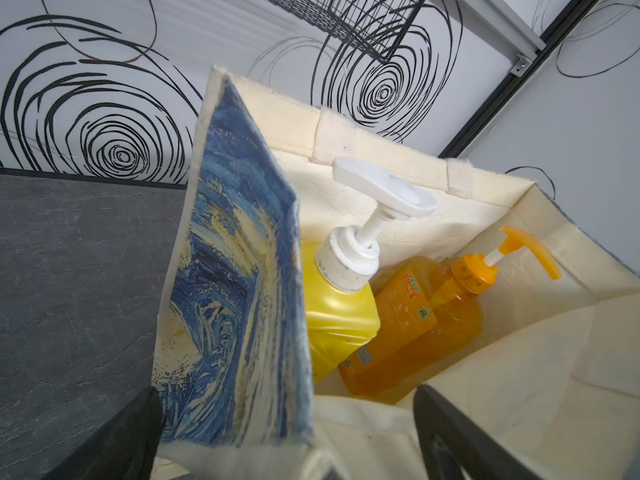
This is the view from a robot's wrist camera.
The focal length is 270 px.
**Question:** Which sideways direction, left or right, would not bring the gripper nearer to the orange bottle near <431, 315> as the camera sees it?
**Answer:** left

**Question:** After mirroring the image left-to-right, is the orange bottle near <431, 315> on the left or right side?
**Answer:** left

